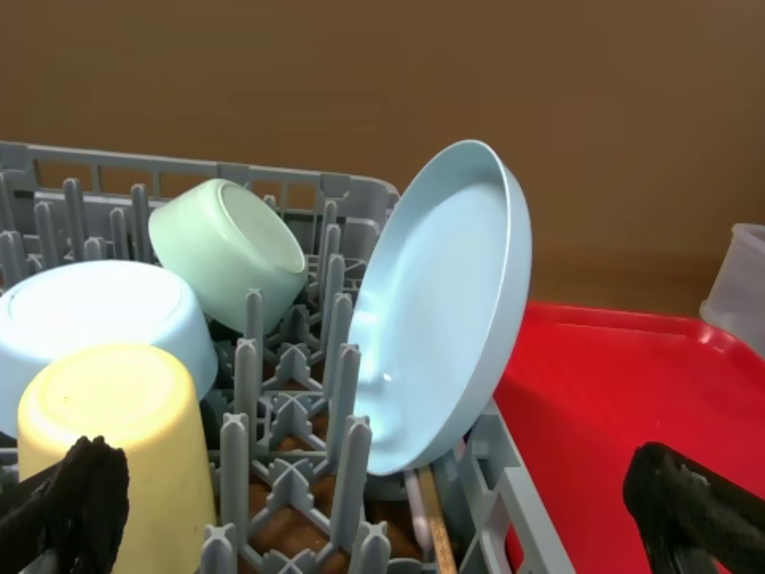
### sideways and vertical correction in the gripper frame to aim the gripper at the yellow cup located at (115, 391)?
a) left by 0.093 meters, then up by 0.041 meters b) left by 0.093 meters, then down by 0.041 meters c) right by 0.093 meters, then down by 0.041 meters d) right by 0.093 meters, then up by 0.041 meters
b) left by 0.093 meters, then down by 0.041 meters

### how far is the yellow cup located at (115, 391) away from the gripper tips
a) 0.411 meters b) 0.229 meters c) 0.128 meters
c) 0.128 meters

